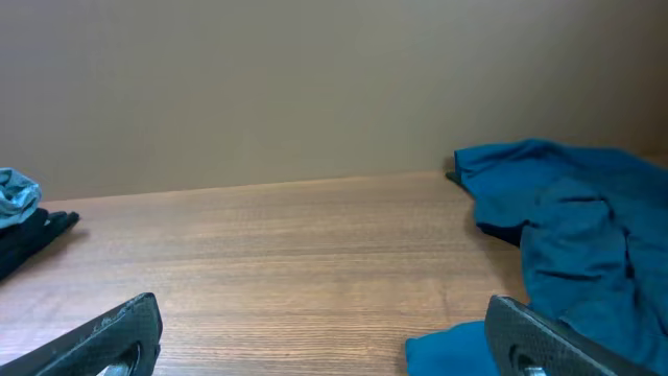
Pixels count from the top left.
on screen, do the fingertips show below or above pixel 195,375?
above

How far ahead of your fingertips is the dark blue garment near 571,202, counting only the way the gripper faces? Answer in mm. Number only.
273

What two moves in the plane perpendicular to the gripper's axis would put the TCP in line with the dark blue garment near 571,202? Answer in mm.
right: 274; down: 105

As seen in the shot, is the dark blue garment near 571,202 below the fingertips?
no

